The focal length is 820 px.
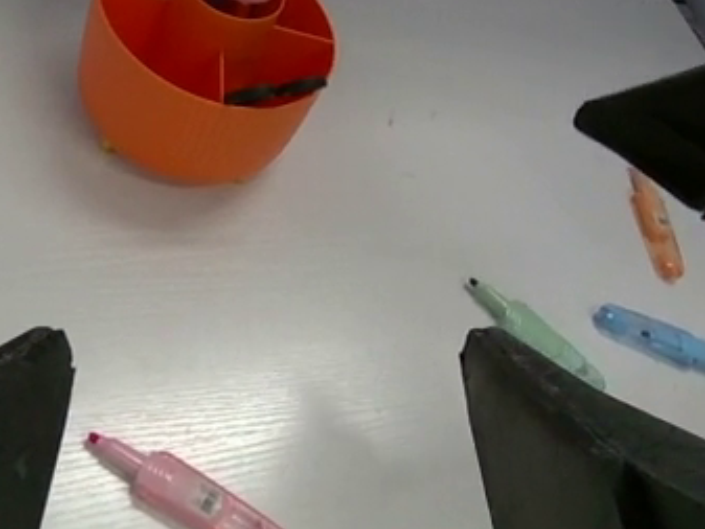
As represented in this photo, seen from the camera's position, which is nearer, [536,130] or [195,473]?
[195,473]

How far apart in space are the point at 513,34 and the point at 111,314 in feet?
1.60

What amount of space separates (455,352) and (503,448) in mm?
419

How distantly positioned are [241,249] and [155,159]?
78 mm

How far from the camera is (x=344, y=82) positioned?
63.1 centimetres

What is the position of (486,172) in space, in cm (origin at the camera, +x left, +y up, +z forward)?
(-10.4, 7.2, 64.8)

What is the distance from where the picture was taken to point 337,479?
0.46m

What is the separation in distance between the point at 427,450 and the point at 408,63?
0.33 metres

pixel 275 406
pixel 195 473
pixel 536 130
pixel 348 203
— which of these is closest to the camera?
pixel 195 473

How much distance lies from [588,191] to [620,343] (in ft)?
0.47

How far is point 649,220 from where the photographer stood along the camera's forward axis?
27.27 inches

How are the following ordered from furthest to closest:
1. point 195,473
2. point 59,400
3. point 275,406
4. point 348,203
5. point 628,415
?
point 348,203 > point 275,406 > point 195,473 > point 59,400 > point 628,415

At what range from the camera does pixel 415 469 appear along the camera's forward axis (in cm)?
48.5

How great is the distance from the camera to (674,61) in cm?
86.5

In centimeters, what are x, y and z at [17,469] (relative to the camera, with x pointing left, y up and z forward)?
(5.0, -3.1, 12.0)

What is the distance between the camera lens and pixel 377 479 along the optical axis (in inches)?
18.56

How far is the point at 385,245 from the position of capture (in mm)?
564

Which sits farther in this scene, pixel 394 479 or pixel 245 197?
pixel 245 197

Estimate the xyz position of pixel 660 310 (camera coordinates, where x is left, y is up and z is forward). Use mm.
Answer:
(-238, -36, 652)

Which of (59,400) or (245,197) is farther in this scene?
(245,197)

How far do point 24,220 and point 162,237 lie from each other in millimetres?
80

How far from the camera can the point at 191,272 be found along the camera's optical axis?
0.49m

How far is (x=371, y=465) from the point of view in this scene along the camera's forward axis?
474 mm
